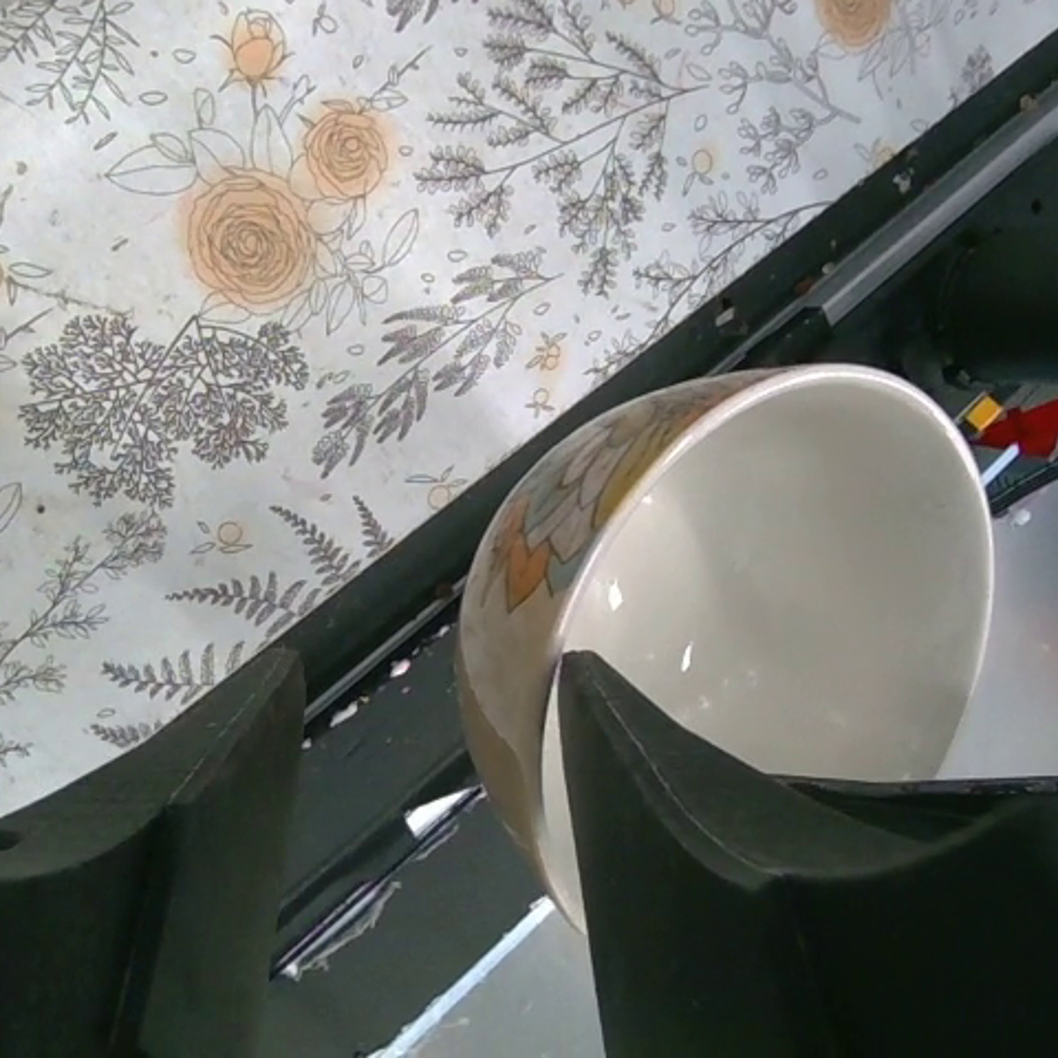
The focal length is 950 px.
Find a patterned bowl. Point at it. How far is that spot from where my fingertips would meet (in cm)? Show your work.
Where the fingertips would meet: pixel (435, 659), depth ~ 14.9 cm
Patterned bowl: pixel (739, 541), depth ~ 20.2 cm
Ahead = object depth - fingertip depth = 20.2 - 14.9 = 5.3 cm
Right of the fingertips ~ 6.4 cm
Down from the fingertips ~ -1.8 cm
Total distance = sqrt(ahead**2 + right**2 + down**2) = sqrt(5.3**2 + 6.4**2 + (-1.8)**2) = 8.5 cm
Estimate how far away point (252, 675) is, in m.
0.127
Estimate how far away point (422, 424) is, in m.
0.322
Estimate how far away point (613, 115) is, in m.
0.331
